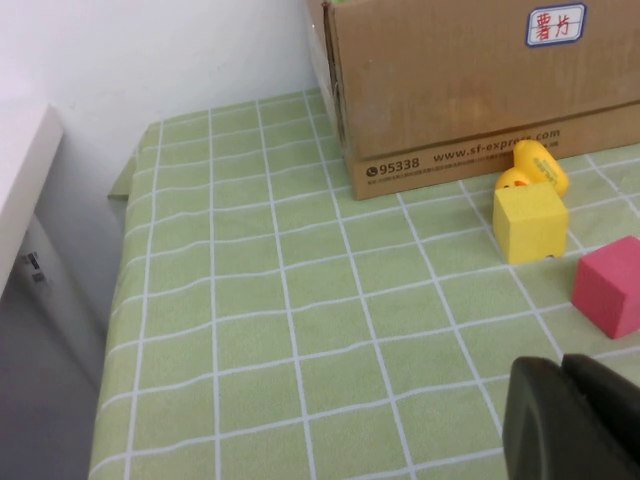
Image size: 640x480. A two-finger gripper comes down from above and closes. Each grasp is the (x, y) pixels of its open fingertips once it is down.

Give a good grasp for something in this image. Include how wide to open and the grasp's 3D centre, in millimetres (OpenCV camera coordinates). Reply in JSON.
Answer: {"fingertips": [[481, 239], [570, 229]], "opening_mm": 59, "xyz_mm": [143, -9, 414]}

